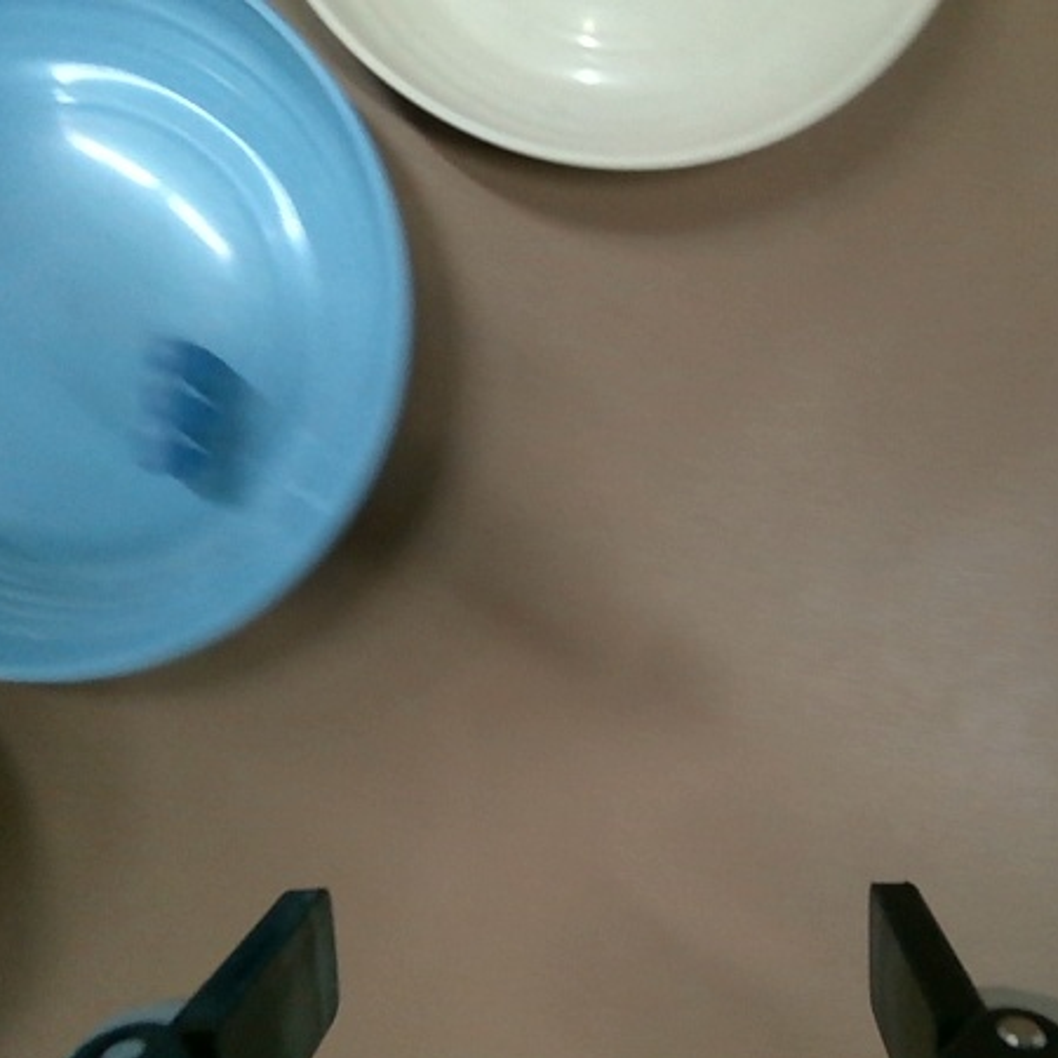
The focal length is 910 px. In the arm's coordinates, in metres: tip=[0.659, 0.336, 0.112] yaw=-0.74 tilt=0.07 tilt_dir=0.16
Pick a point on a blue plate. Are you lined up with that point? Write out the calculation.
Blue plate: at (158, 288)
Where the gripper would land: (608, 740)
Offset right in the image ≈ -0.123 m
Offset up in the image ≈ 0.135 m
Image right, in the arm's axes = (cos(yaw), sin(yaw)) = (cos(-0.74), sin(-0.74)) = (0.738, -0.674)
Image up, in the arm's axes = (-sin(yaw), cos(yaw)) = (0.674, 0.738)
Move = offset right × image right + offset up × image up = -0.123 × (0.738, -0.674) + 0.135 × (0.674, 0.738) = (0.000, 0.183) m
Target = tip + move = (0.659, 0.336) + (0.000, 0.183) = (0.659, 0.519) m
Length of the move = √(0.000² + 0.183²) = 0.183 m
Lined up (within 0.02 m)? 0.183 ≥ 0.02, so no
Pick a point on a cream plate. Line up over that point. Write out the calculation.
Cream plate: at (598, 83)
Where the gripper would land: (608, 740)
Offset right in the image ≈ 0.002 m
Offset up in the image ≈ 0.191 m
Image right, in the arm's axes = (cos(yaw), sin(yaw)) = (cos(-0.74), sin(-0.74)) = (0.738, -0.674)
Image up, in the arm's axes = (-sin(yaw), cos(yaw)) = (0.674, 0.738)
Move = offset right × image right + offset up × image up = 0.002 × (0.738, -0.674) + 0.191 × (0.674, 0.738) = (0.130, 0.140) m
Target = tip + move = (0.659, 0.336) + (0.130, 0.140) = (0.789, 0.476) m
Length of the move = √(0.130² + 0.140²) = 0.191 m
Already lined up (within 0.02 m)? 0.191 ≥ 0.02, so no
